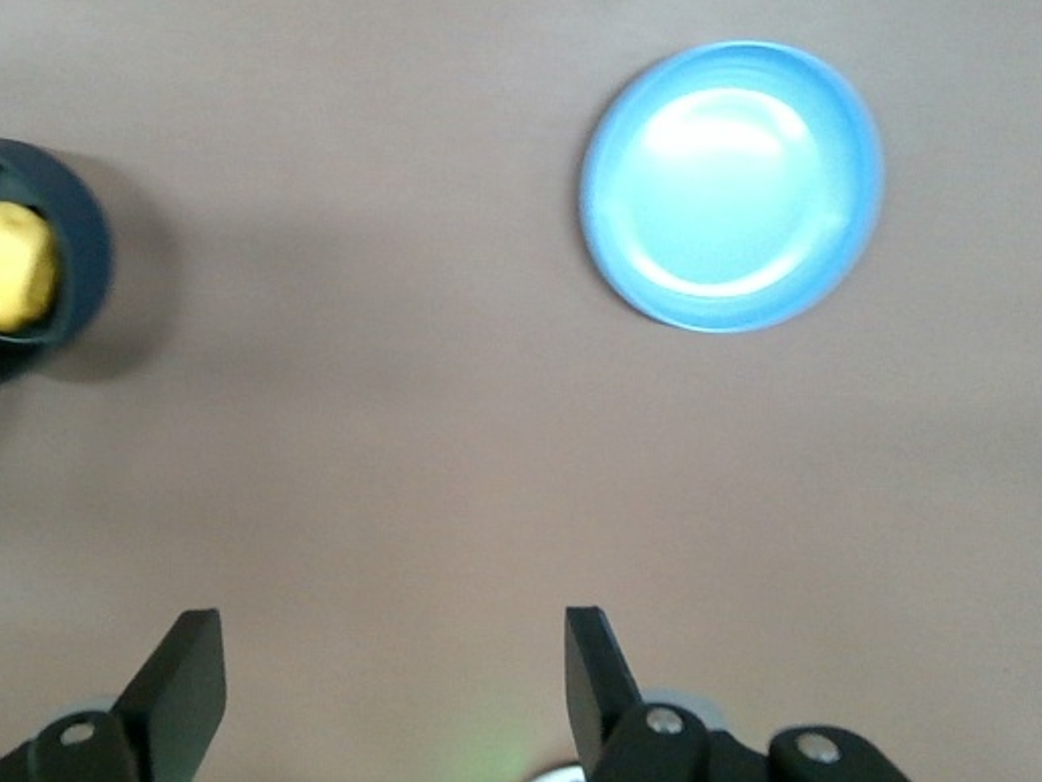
The blue plate is approximately 205 mm in width.
In this image, the depth of the blue plate is roughly 542 mm.
